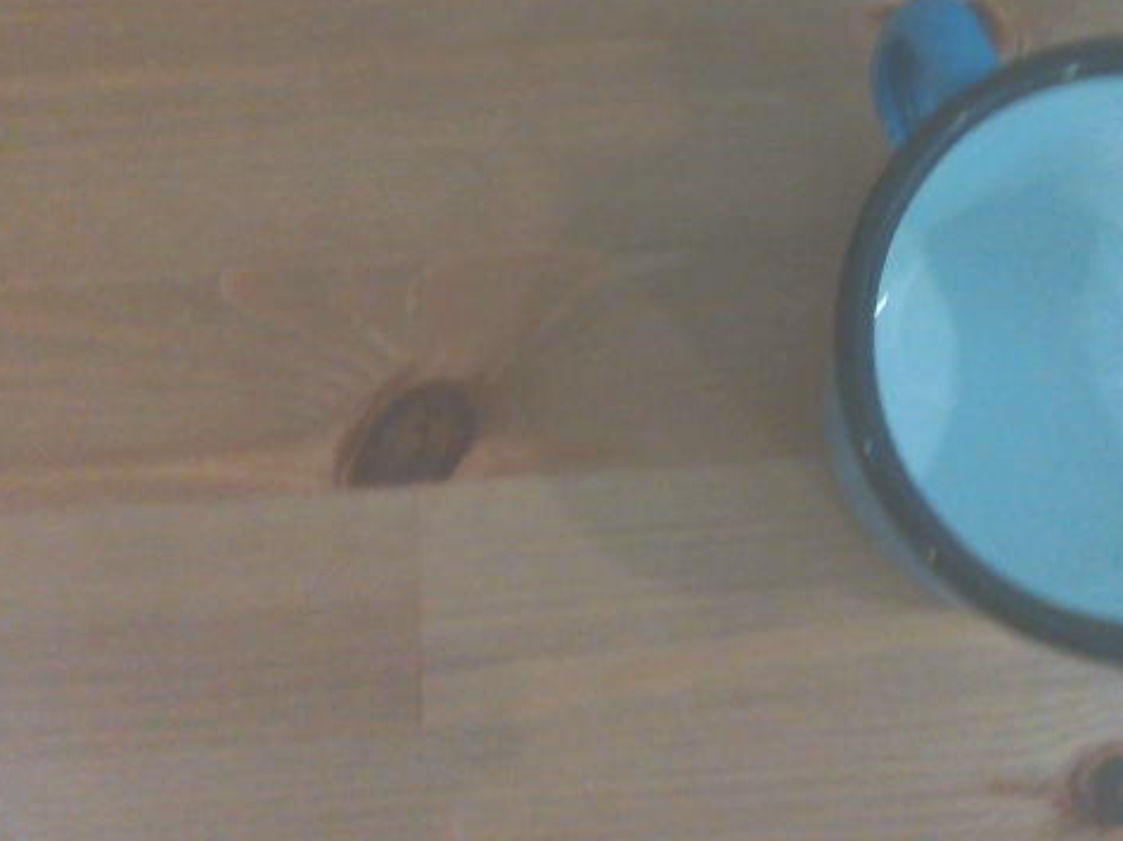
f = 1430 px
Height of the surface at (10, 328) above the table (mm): 0
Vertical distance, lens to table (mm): 292
